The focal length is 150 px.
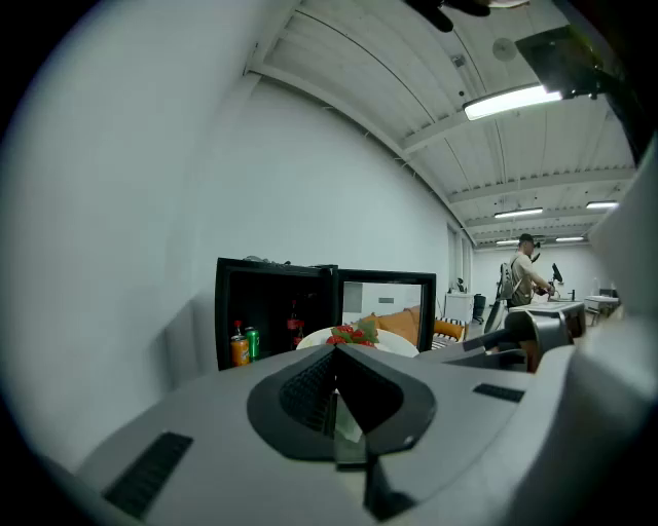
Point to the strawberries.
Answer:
[354, 334]

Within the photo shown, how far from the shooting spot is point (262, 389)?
0.05 meters

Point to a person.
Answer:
[524,276]

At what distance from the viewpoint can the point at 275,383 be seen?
55 mm
